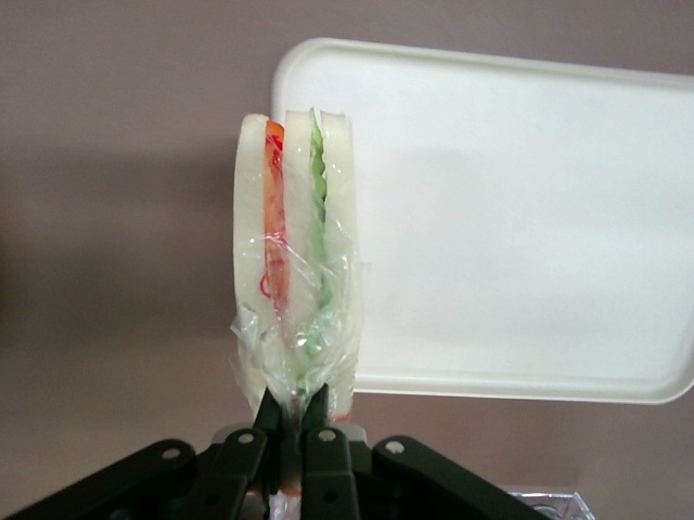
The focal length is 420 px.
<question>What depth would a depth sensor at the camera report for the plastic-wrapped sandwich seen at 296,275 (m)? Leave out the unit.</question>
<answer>0.168</answer>
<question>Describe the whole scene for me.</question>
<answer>A black gripper holds a sandwich in clear plastic, with red and green layers between pale slices. Beside it, a white tray with rounded corners and nothing on it rests on a plain brownish-grey surface. Part of a clear plastic object shows at the bottom edge.</answer>
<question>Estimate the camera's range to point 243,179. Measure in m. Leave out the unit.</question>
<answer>0.175</answer>
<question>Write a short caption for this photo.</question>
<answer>A gripper holds a plastic-wrapped sandwich next to an empty white tray.</answer>
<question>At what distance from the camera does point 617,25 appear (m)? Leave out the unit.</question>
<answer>0.288</answer>
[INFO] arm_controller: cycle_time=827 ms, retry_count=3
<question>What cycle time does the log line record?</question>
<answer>827 ms</answer>
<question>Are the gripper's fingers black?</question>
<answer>Yes, they are black.</answer>
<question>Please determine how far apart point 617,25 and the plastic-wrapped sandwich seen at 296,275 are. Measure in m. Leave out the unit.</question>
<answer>0.292</answer>
